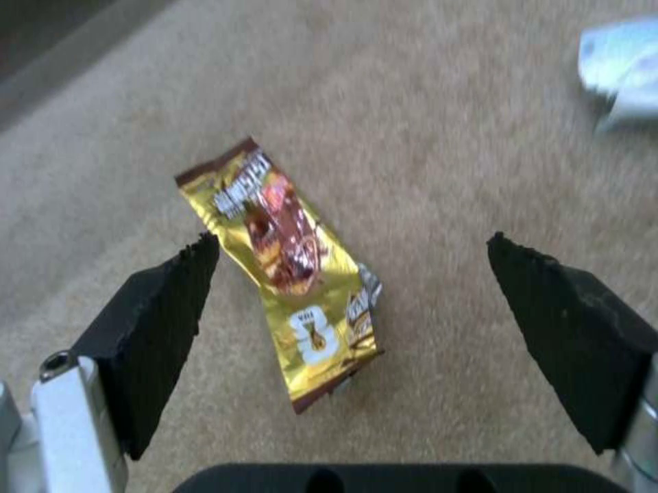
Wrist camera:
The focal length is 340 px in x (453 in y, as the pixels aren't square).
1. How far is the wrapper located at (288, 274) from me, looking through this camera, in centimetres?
approx. 21 cm
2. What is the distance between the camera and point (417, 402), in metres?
approx. 0.18 m
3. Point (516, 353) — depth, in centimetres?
approx. 17 cm
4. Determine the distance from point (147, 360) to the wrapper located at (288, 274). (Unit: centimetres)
approx. 13 cm
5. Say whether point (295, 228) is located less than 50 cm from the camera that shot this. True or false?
true
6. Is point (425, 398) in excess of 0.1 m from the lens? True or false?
true
